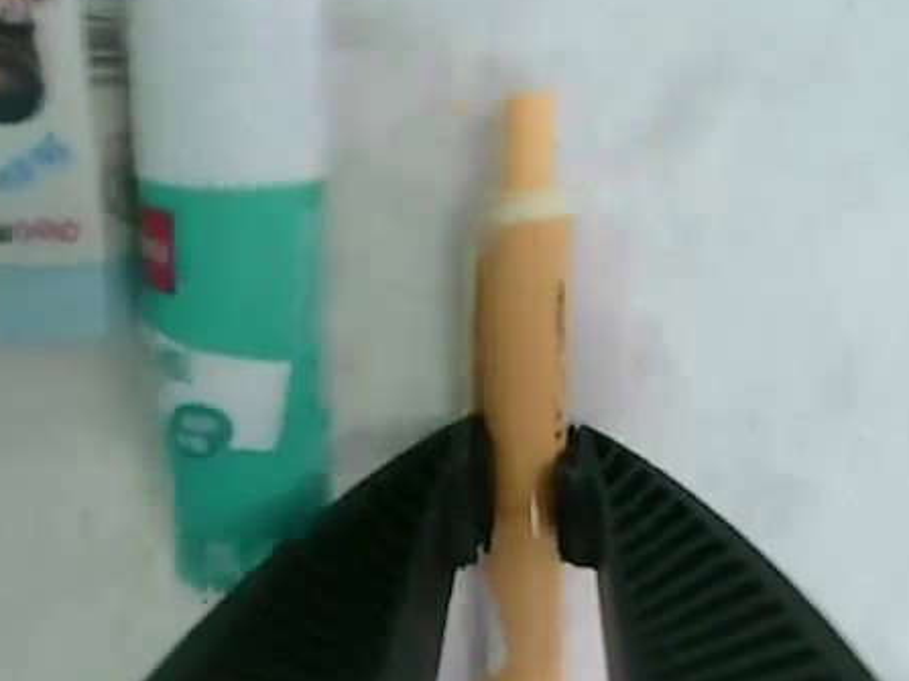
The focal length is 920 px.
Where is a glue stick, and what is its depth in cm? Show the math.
Location: (230, 324)
Opposite edges: (144, 266), (326, 260)
Size in pixels = √((326 − 144)² + (266 − 260)²) = 182 px
Actual size ≈ 2.1 cm
Depth = focal length × actual size ÷ size in pixels = 920 × 2.1 ÷ 182 = 10.6 cm
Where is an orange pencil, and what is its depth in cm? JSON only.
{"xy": [521, 263], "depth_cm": 12.3}
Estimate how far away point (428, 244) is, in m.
0.128
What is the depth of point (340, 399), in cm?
13.5
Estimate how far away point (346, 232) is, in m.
0.127
